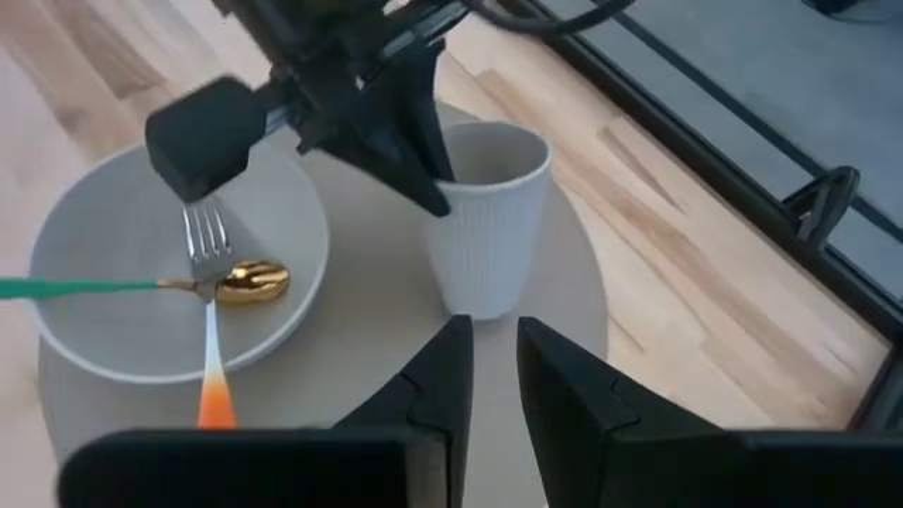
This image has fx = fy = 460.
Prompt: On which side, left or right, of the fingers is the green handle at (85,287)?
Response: left

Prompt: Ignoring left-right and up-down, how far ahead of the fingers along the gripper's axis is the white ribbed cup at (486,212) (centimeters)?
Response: 13.2 centimeters

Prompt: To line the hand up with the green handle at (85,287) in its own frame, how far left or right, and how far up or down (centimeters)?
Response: left 21.1 centimeters, down 4.6 centimeters

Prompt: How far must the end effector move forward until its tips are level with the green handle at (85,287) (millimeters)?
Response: 128 millimeters

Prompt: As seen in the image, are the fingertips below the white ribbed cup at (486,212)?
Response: yes

